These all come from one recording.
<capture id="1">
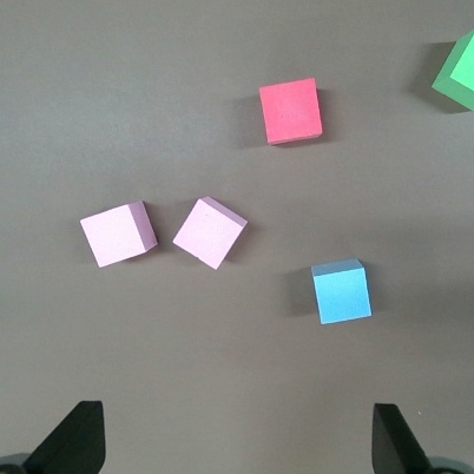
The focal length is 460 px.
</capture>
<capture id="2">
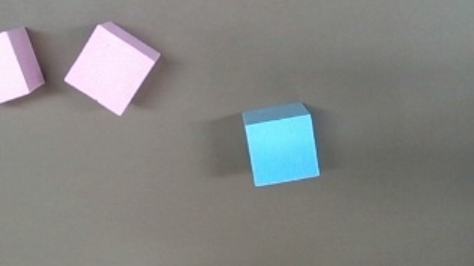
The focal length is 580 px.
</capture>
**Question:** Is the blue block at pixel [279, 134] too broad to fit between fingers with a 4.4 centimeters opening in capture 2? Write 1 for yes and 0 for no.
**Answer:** 1

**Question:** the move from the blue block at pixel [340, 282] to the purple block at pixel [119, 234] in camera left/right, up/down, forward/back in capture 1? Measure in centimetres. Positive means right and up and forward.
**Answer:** -25.7, 5.6, -0.5

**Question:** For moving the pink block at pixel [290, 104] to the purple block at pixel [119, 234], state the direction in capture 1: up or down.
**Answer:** down

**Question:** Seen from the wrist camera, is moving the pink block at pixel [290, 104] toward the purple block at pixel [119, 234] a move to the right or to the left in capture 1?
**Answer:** left

